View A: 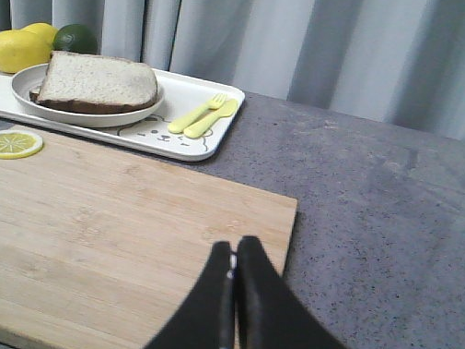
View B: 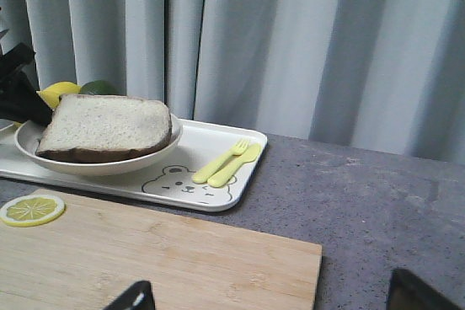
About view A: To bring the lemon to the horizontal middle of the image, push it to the right.
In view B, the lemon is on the left.
